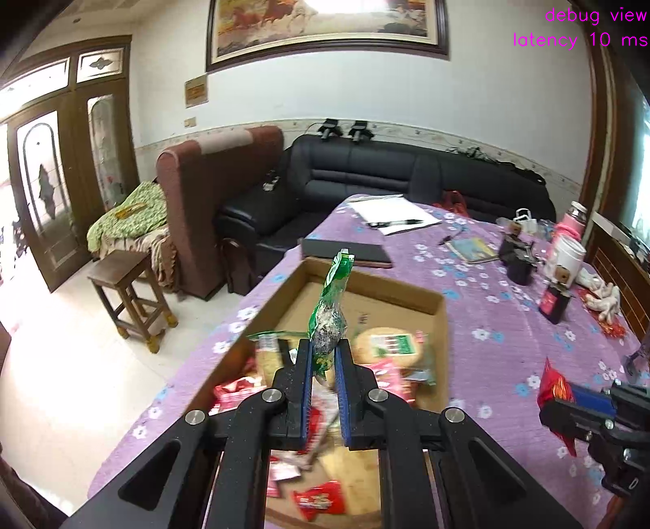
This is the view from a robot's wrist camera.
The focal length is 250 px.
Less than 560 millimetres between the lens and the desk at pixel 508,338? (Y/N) Y
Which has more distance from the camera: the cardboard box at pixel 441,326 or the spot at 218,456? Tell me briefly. The farther one is the cardboard box at pixel 441,326.
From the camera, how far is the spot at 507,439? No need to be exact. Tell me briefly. About 168 millimetres.
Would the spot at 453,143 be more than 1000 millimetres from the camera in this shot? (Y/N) Y
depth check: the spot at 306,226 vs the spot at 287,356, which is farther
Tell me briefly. The spot at 306,226 is farther.
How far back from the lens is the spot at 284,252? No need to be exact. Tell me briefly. Depth: 1168 millimetres.
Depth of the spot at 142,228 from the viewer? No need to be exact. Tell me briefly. It's 1330 millimetres away.
